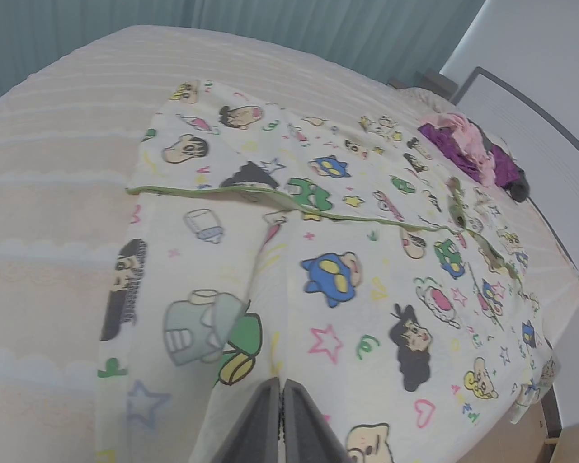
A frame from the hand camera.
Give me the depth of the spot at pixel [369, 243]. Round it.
roughly 20 cm
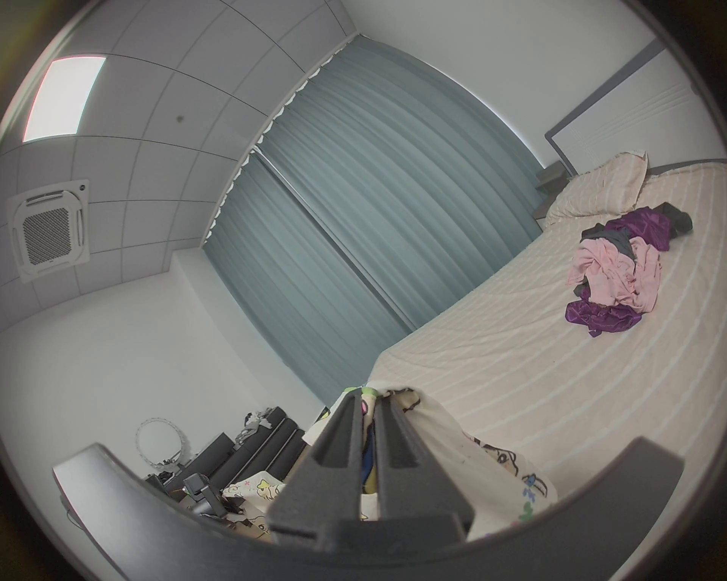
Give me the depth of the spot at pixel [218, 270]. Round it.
roughly 234 cm
